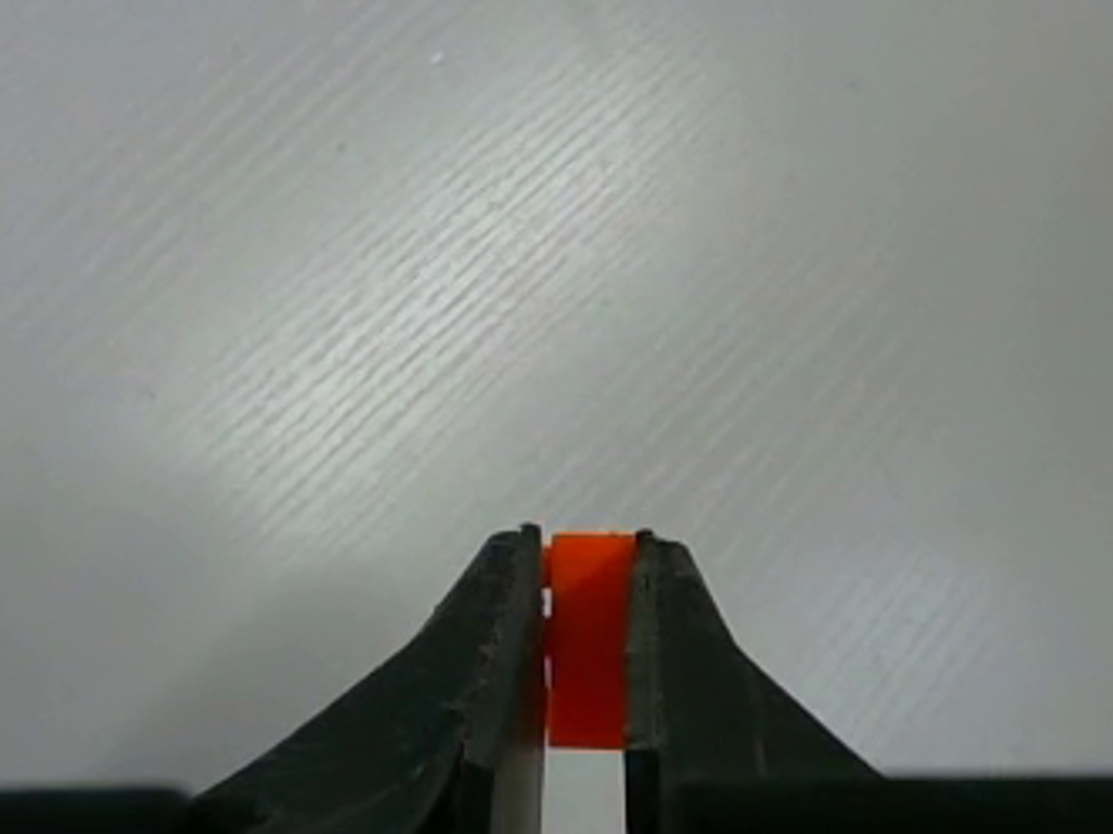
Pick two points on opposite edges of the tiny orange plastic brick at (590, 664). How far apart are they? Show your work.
Physical size ~ 2.2 cm
Endpoints: (590, 533), (590, 748)
Size in the image = 748 - 533 = 215 px
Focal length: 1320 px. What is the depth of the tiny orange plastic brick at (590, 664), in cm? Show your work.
Depth = focal length * physical size / size in the image = 1320 * 2.2 / 215 = 13.5 cm
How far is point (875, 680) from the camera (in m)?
0.31
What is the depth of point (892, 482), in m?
0.32
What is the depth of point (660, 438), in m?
0.30
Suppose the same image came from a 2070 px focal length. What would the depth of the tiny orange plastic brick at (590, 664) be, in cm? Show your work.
Depth = focal length * physical size / size in the image = 2070 * 2.2 / 215 = 21.2 cm
